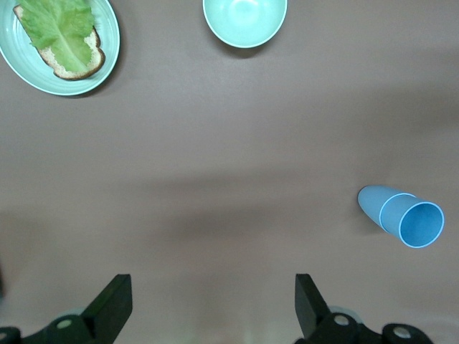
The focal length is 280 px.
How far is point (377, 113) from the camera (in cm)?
54.3
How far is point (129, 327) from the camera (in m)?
0.62
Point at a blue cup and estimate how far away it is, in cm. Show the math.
Position in the image: (413, 218)
Opposite edges: (391, 234), (408, 193)
Size in the image = sqrt((408 - 391)^2 + (234 - 193)^2) = 44 px
True size ≈ 7.7 cm
Depth = focal length * true size / size in the image = 280 * 7.7 / 44 = 49.0 cm
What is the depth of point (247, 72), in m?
0.51
